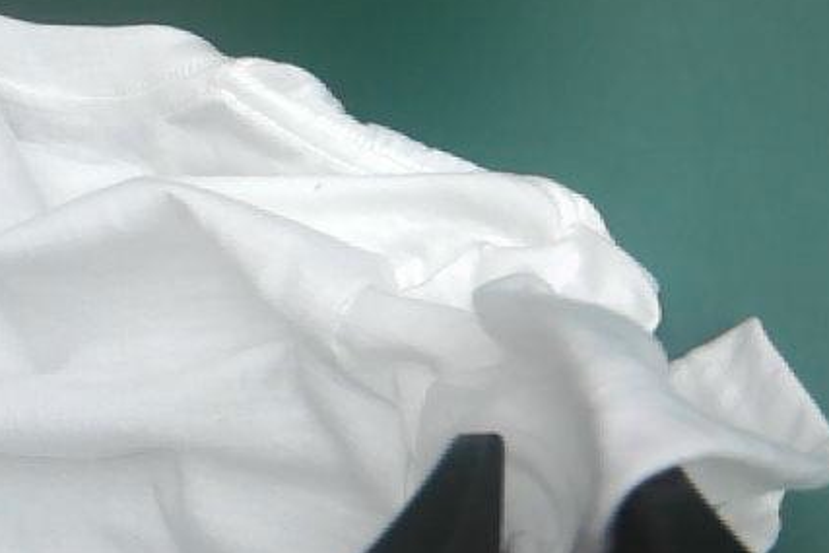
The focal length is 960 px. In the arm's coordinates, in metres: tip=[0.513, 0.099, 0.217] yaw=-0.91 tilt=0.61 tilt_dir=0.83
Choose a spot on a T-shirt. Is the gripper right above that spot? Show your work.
T-shirt: pixel (220, 336)
Where the gripper would land: (605, 492)
Error right in the image ≈ -0.091 m
Error up in the image ≈ 0.035 m
Image right, in the arm's axes = (cos(yaw), sin(yaw)) = (cos(-0.91), sin(-0.91)) = (0.614, -0.790)
Image up, in the arm's axes = (-sin(yaw), cos(yaw)) = (0.790, 0.614)
Move = error right · image right + error up · image up = -0.091 · (0.614, -0.790) + 0.035 · (0.790, 0.614) = (-0.028, 0.093) m
Target = tip + move = (0.513, 0.099) + (-0.028, 0.093) = (0.485, 0.192) m
Distance to move = √((-0.028)² + 0.093²) = 0.097 m
Lined up (within 0.02 m)? 0.097 ≥ 0.02, so no
